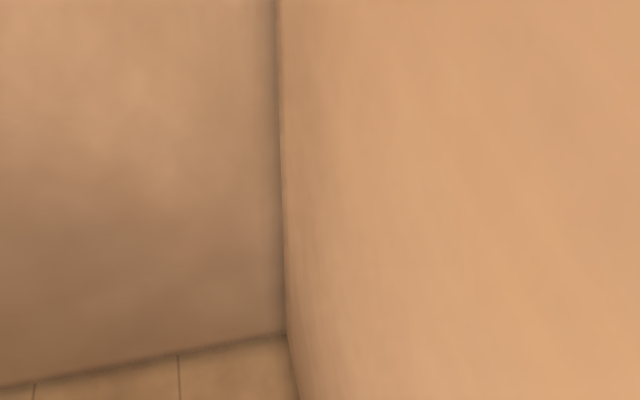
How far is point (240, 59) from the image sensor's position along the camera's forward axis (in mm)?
599

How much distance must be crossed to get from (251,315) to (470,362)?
92.7cm

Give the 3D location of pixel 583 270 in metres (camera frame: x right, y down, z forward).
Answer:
(0.063, 0.017, 0.120)

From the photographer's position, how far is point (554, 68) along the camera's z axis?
12.0 centimetres

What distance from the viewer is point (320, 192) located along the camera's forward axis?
0.455 metres

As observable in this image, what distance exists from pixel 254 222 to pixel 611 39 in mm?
759

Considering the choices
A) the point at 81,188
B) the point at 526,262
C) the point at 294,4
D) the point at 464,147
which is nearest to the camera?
the point at 526,262

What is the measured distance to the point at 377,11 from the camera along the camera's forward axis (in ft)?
0.769

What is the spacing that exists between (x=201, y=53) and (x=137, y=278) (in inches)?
18.39

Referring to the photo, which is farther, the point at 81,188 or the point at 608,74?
the point at 81,188

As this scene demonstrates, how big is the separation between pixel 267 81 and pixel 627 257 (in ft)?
1.851

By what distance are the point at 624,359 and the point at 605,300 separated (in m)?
0.013

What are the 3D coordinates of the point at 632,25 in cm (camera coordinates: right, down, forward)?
(5.9, -3.3, 9.6)

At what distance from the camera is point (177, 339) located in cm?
108.3

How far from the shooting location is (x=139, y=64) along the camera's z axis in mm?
574

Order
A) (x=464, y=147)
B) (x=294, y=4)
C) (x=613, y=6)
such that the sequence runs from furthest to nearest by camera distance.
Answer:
(x=294, y=4), (x=464, y=147), (x=613, y=6)

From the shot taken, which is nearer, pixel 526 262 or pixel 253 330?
pixel 526 262

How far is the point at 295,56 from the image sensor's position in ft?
1.561

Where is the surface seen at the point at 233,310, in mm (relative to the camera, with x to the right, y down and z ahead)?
(-179, 228, 1044)

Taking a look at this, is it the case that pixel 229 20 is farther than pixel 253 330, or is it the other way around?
pixel 253 330

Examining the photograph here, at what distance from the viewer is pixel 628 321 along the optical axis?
0.109m

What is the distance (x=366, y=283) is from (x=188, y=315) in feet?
2.507

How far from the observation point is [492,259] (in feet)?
0.535
